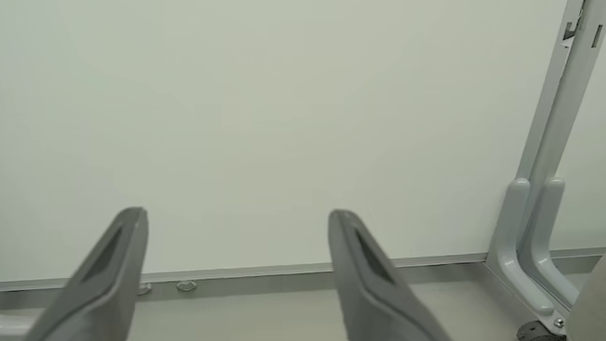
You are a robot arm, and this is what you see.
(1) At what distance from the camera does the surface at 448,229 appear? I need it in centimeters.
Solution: Approximately 84.8 cm.
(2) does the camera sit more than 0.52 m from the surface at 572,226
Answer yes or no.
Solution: Yes.
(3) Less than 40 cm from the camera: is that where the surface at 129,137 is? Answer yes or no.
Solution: No.
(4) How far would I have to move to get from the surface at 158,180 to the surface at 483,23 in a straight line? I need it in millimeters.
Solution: Approximately 517 mm.
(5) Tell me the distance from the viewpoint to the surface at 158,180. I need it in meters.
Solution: Approximately 0.670 m.
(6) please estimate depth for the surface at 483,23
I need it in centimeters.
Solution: Approximately 70.2 cm.
